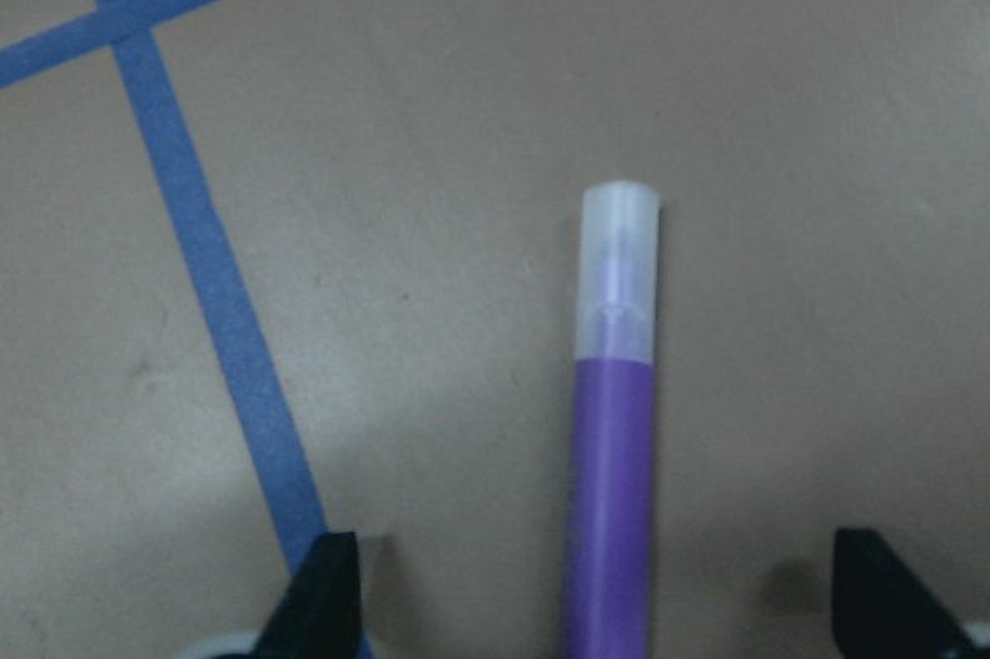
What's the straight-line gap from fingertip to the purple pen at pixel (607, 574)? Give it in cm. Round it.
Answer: 2 cm.
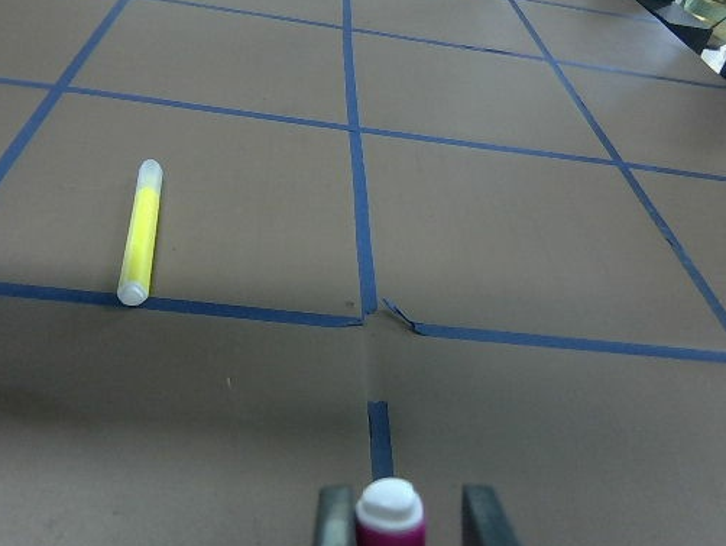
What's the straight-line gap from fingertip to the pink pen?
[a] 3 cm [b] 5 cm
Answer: a
